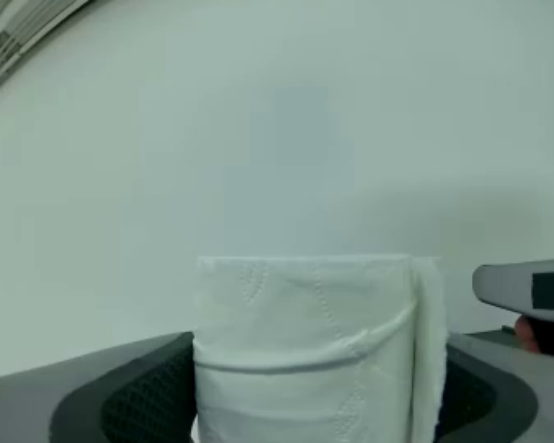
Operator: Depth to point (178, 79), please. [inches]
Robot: 19.2
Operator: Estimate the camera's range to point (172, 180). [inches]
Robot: 15.7
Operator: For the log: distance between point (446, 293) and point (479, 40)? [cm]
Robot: 48.1
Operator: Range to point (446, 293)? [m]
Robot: 0.246
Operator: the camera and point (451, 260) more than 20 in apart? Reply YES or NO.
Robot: NO
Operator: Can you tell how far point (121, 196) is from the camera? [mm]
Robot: 429
